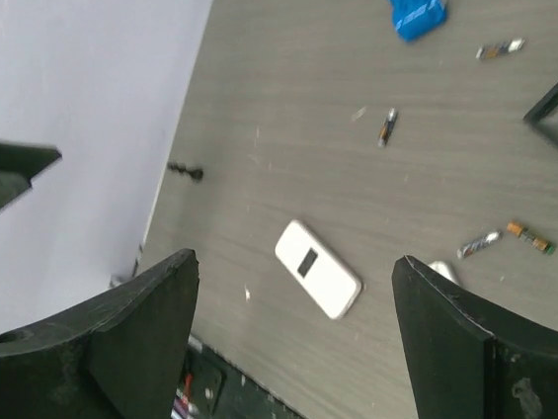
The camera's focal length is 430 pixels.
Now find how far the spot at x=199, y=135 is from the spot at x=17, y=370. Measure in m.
0.752 m
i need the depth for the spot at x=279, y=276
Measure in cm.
58.1 cm
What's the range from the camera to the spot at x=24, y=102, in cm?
74.3 cm
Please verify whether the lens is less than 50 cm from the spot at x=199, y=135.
no
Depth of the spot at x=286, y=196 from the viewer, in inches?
23.7 in
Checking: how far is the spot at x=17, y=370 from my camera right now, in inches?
2.2 in
